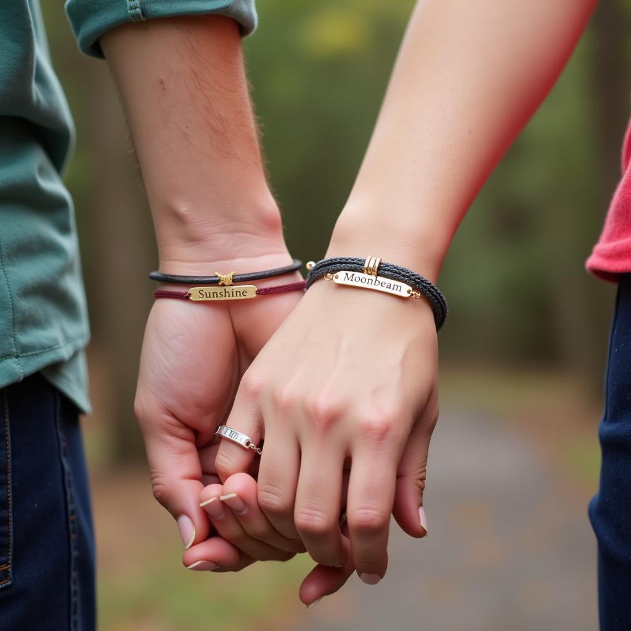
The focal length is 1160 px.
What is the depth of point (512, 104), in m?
0.468
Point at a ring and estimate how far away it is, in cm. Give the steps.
Position in the image: (237, 438)
Edges: (217, 427), (262, 450)
Apparent span = sqrt((262 - 217)^2 + (450 - 427)^2) = 51 px
Physical span ≈ 2.0 cm
Distance = focal length * physical span / apparent span = 1160 * 2.0 / 51 = 45.5 cm
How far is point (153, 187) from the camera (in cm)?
51.1
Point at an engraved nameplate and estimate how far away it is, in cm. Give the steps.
Position in the image: (373, 283)
Edges: (333, 274), (411, 291)
Apparent span = sqrt((411 - 333)^2 + (291 - 274)^2) = 80 px
Physical span ≈ 3.1 cm
Distance = focal length * physical span / apparent span = 1160 * 3.1 / 80 = 45.0 cm
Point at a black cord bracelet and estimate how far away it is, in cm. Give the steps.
Position in the image: (227, 276)
Edges: (151, 279), (301, 266)
Apparent span = sqrt((301 - 151)^2 + (279 - 266)^2) = 151 px
Physical span ≈ 6.7 cm
Distance = focal length * physical span / apparent span = 1160 * 6.7 / 151 = 51.5 cm
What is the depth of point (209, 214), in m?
0.513
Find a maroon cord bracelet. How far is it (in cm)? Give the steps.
Position in the image: (228, 291)
Edges: (153, 296), (304, 288)
Apparent span = sqrt((304 - 153)^2 + (296 - 288)^2) = 151 px
Physical span ≈ 6.6 cm
Distance = focal length * physical span / apparent span = 1160 * 6.6 / 151 = 50.7 cm
